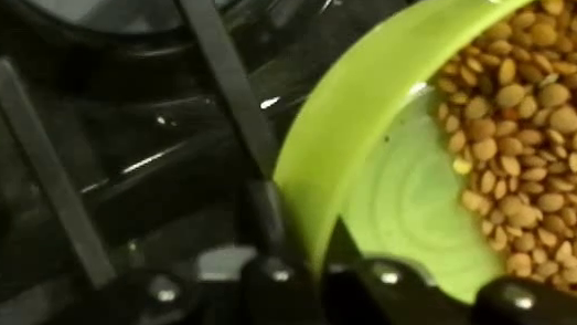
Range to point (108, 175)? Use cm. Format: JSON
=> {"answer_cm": 30.5}
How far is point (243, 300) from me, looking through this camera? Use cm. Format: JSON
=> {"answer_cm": 12.1}
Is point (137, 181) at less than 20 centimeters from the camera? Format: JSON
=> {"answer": false}
